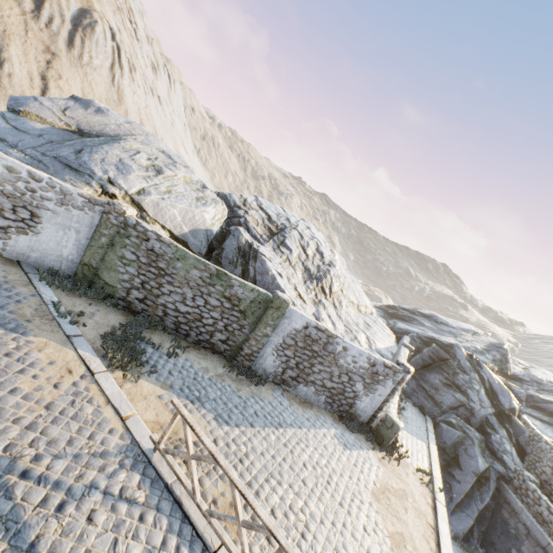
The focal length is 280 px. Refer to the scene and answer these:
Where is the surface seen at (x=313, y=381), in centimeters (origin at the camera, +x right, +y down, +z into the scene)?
(146, 416, 1097)

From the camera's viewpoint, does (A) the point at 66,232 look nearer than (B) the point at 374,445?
Yes

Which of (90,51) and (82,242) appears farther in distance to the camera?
(90,51)

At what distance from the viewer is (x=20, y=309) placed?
727 centimetres

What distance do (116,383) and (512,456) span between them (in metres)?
20.7

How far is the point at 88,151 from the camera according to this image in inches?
420

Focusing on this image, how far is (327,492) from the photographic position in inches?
295

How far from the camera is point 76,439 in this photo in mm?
5273

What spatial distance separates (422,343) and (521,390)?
9509mm

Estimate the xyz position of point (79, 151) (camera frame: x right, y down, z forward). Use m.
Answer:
(-7.53, -4.76, 10.55)

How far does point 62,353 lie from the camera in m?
6.79

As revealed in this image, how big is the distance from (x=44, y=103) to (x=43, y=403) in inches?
518

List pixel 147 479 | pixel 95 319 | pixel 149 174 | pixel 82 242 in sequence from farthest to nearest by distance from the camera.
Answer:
pixel 149 174, pixel 82 242, pixel 95 319, pixel 147 479

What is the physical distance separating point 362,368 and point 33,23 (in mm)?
37786

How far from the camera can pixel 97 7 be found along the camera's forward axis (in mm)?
31453

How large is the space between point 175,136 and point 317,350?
49.1 m

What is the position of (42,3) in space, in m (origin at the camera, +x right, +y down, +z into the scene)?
(-21.12, -24.63, 24.98)

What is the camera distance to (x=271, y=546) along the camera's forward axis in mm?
5484

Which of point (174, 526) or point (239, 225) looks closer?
point (174, 526)

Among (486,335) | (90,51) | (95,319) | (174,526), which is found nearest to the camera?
(174,526)

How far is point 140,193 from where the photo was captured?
10703 millimetres

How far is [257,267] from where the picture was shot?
40.9ft

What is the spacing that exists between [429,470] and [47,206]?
17226 mm
